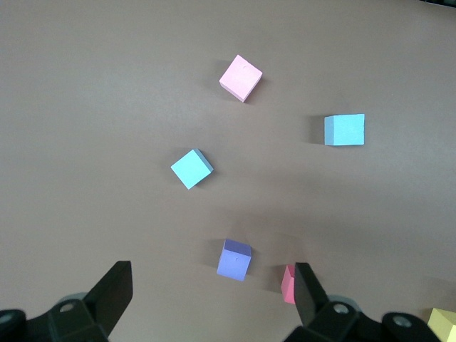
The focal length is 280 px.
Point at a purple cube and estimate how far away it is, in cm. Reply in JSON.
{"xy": [236, 253], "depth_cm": 58.9}
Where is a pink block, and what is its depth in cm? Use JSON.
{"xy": [241, 78], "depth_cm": 53.9}
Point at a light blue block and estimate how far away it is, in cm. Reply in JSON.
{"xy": [192, 167], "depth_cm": 56.5}
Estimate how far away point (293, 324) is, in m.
0.667
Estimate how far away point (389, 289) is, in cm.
64.5
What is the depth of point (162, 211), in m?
0.642
